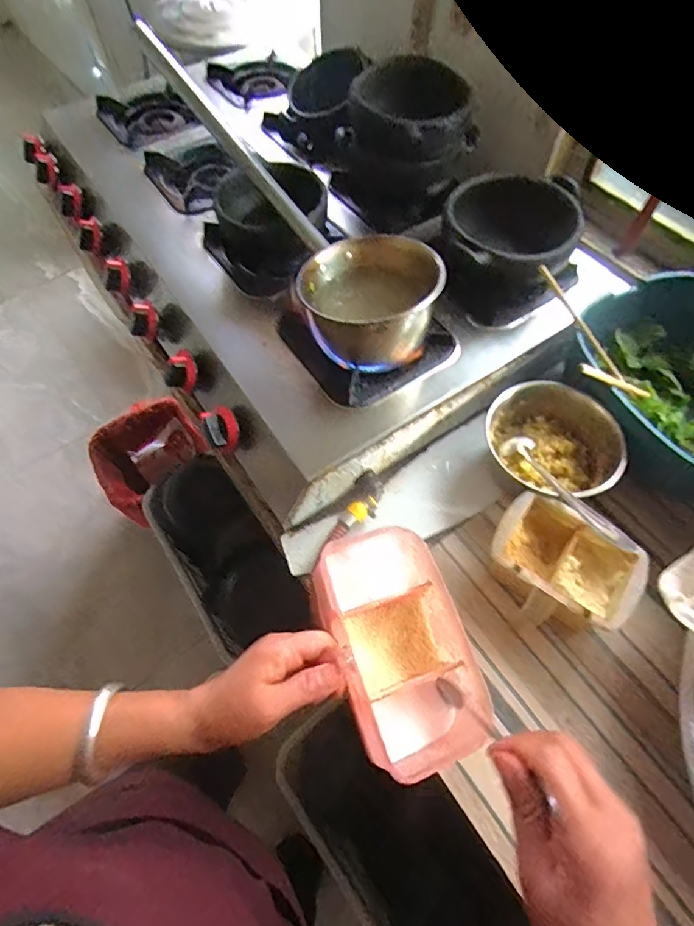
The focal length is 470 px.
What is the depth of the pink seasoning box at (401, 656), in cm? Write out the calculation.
Edges: (356, 534), (446, 769)
Physical span across the view ≈ 21.1 cm
Span in pixels = √((446 − 356)² + (769 − 534)²) = 252 px
Distance = focal length × physical span ÷ span in pixels = 470 × 21.1 ÷ 252 = 39.4 cm
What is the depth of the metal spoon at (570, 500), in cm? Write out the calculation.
Edges: (506, 440), (637, 547)
Physical span across the view ≈ 18.8 cm
Span in pixels = √((637 − 506)² + (547 − 440)²) = 169 px
Distance = focal length × physical span ÷ span in pixels = 470 × 18.8 ÷ 169 = 52.3 cm
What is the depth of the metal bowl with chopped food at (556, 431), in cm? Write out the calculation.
Edges: (486, 440), (625, 441)
Physical span across the view ≈ 17.3 cm
Span in pixels = √((625 − 486)² + (441 − 440)²) = 139 px
Distance = focal length × physical span ÷ span in pixels = 470 × 17.3 ÷ 139 = 58.5 cm
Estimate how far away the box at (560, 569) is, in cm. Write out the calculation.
Edges: (489, 562), (649, 562)
Physical span across the view ≈ 17.5 cm
Span in pixels = 649 − 489 = 160 px
Distance = focal length × physical span ÷ span in pixels = 470 × 17.5 ÷ 160 = 51.4 cm
